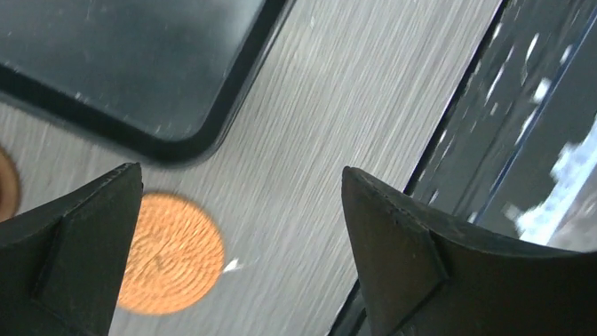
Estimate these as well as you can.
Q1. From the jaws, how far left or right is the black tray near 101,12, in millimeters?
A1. Just about 91 millimeters to the left.

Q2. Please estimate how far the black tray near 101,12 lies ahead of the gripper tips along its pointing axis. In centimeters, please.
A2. Estimated 13.2 centimeters.

